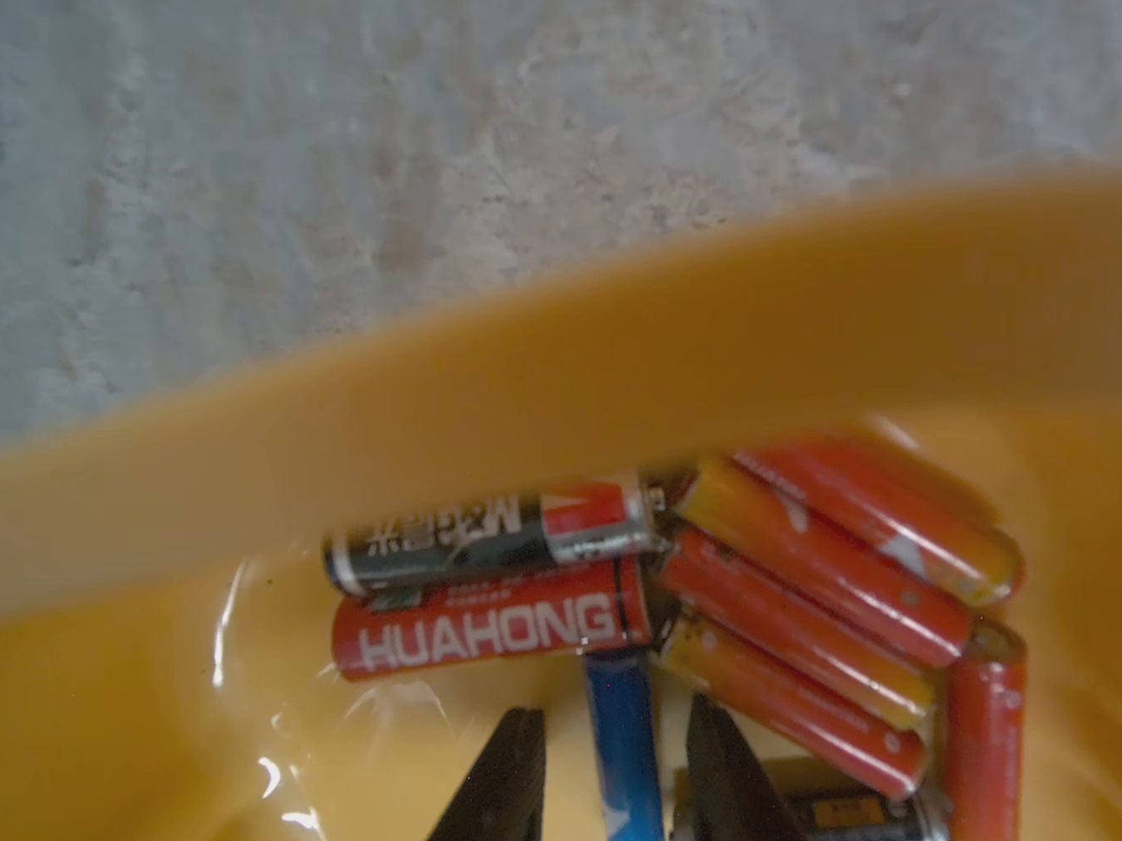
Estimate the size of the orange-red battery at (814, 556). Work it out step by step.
Physical size ≈ 4.1 cm
Edges: (690, 480), (963, 647)
Size in pixels = √((963 − 690)² + (647 − 480)²) = 320 px
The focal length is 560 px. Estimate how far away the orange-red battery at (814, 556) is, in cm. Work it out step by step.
Depth = focal length × physical size ÷ size in pixels = 560 × 4.1 ÷ 320 = 7.2 cm
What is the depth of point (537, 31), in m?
0.069
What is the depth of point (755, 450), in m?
0.073
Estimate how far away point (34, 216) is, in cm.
8.3
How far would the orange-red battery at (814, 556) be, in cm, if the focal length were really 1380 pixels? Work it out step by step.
Depth = focal length × physical size ÷ size in pixels = 1380 × 4.1 ÷ 320 = 17.7 cm
